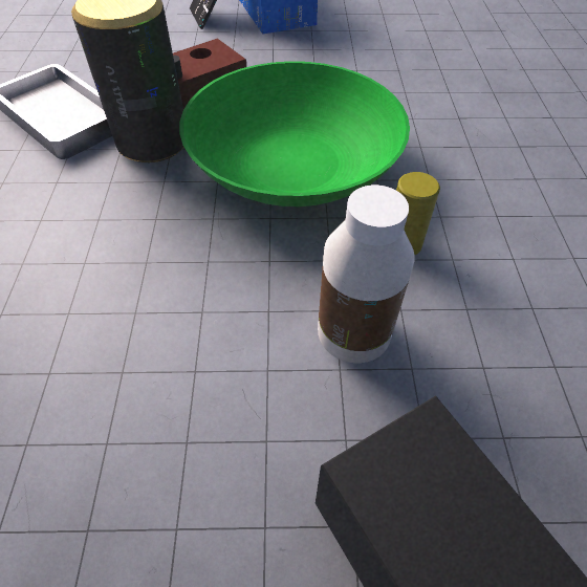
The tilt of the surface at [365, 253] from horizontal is 62°.
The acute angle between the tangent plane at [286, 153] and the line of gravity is 90°.
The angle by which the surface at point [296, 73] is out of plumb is 27°.
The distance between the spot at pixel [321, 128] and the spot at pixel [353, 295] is 10.0 inches.
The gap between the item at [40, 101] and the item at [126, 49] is 0.2 inches.
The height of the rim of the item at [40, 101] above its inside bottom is 0.5 inches.
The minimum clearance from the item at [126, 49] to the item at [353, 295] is 8.3 inches.
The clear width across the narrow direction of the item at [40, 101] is 2.5 inches.
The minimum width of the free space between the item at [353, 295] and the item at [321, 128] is 2.4 inches.
